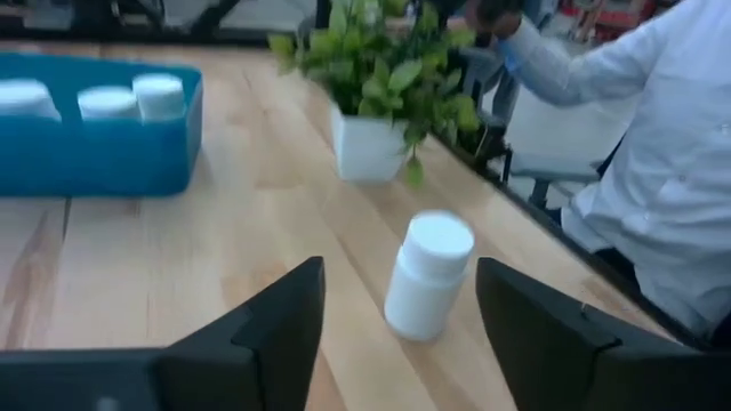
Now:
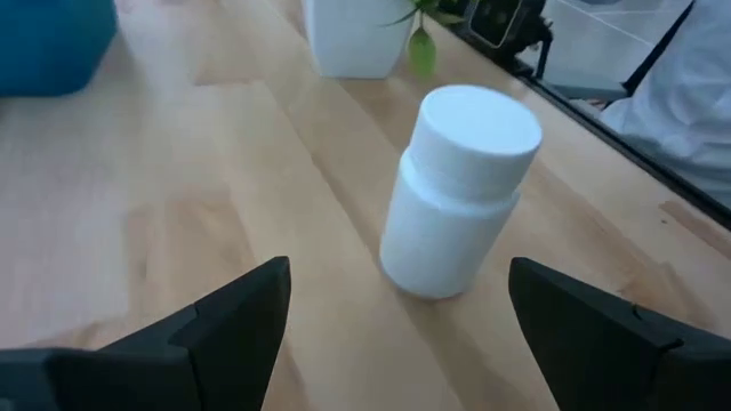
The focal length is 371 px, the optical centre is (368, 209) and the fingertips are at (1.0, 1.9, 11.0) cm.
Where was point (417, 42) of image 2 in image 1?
[411, 167]
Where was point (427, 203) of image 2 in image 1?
[412, 279]
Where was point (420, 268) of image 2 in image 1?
[410, 320]
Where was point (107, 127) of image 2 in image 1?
[203, 219]
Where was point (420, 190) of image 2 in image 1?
[409, 272]
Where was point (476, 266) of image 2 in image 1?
[444, 319]
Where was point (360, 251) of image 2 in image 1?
[372, 308]
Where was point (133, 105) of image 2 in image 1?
[218, 203]
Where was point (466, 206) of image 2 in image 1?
[434, 282]
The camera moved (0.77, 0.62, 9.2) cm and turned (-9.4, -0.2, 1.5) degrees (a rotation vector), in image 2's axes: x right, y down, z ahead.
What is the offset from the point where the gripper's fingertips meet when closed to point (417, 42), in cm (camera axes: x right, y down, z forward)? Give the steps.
In image 1: (411, 167)
Lens distortion: small
Without the rotation = (411, 167) rotated by (9.4, 0.2, -1.5) degrees = (412, 102)
Parallax in y = 102 - 42 = 60 px
Pixels from centre = 102 - 209 = -107 px
Depth = (focal length * move down - pixels from centre * move ahead) / parallax = (371 * 0.62 - (-107) * 9.2) / 60 = (230.02 - (-984.4)) / 60 = 1214.42 / 60 = 20.2 cm
Right of the camera = (x - centre x) * depth / focal length = (417 - 368) * 20.2 / 371 = 2.7 cm
Down from the camera = (y - centre y) * depth / focal length = (42 - 209) * 20.2 / 371 = -9.1 cm
Offset = (right, down, depth) - fingertips = (2.7, -9.1, 20.2) - (1.0, 1.9, 11.0) = (1.7, -11.0, 9.2) cm
Between the fingers? no
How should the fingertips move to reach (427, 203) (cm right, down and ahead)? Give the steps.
In image 1: (412, 279)
Lens distortion: small
Without the rotation = (412, 279) rotated by (9.4, 0.2, -1.5) degrees = (414, 216)
Parallax in x = 414 - 427 = -13 px
Pixels from centre = 414 - 368 = 46 px
Depth = (focal length * move right - pixels from centre * move ahead) / parallax = (371 * 0.77 - 46 * 9.2) / (-13) = (285.67 - 423.2) / (-13) = -137.53 / (-13) = 10.6 cm
Right of the camera = (x - centre x) * depth / focal length = (427 - 368) * 10.6 / 371 = 1.7 cm
Down from the camera = (y - centre y) * depth / focal length = (203 - 209) * 10.6 / 371 = -0.2 cm
Offset = (right, down, depth) - fingertips = (1.7, -0.2, 10.6) - (1.0, 1.9, 11.0) = (0.7, -2.1, -0.4) cm
Between the fingers? no
